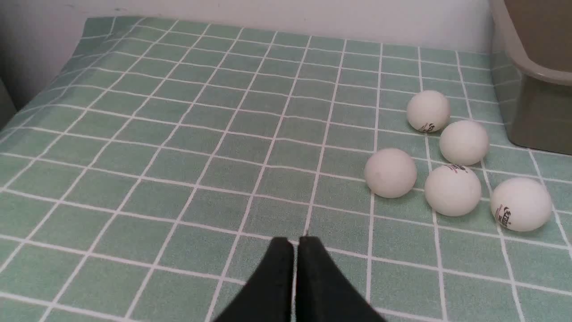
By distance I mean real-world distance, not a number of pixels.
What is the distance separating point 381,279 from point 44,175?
0.277m

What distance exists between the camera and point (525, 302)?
262 millimetres

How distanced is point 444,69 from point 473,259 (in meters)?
0.286

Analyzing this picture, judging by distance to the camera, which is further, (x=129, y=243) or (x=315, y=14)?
(x=315, y=14)

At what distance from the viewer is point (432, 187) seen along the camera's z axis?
30.6cm

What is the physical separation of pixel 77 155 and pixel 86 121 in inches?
2.05

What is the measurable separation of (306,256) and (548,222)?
292mm

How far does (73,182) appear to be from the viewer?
0.327 m

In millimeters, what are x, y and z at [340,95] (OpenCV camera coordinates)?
(58, -77, 443)

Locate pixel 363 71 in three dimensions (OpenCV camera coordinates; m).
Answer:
(0.091, -0.114, 0.487)

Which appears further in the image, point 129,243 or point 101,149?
point 101,149

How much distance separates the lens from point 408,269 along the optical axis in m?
0.278

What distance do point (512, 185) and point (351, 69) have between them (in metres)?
0.249

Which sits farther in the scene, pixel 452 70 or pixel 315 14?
pixel 315 14

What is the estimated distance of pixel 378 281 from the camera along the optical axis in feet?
0.885

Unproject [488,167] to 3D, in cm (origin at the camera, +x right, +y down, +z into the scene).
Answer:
(17.9, 0.1, 36.3)

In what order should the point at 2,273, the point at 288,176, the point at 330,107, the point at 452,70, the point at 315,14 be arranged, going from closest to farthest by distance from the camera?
the point at 2,273, the point at 288,176, the point at 330,107, the point at 452,70, the point at 315,14

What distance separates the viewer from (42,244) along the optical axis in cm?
28.0

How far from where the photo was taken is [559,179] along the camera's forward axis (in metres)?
0.353

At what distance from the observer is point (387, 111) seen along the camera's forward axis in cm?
42.4

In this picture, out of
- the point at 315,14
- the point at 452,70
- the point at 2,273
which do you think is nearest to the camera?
the point at 2,273

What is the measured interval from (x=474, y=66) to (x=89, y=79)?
0.456 meters

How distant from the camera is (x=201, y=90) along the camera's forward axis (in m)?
0.440
